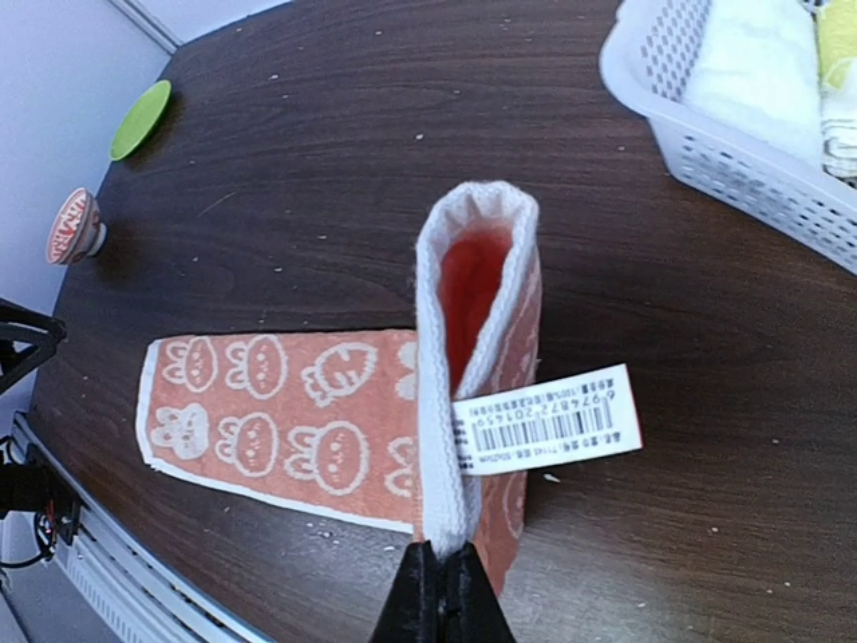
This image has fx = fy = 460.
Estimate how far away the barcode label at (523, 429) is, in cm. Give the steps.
Actual size ≈ 3.5 cm
Edges: (458, 444), (634, 406)
Apparent size = √((634 - 458)² + (444 - 406)²) = 180 px
Depth = focal length × actual size / apparent size = 460 × 3.5 / 180 = 8.9 cm
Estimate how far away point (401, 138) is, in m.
0.355
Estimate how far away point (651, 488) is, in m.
0.220
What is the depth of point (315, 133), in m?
0.398
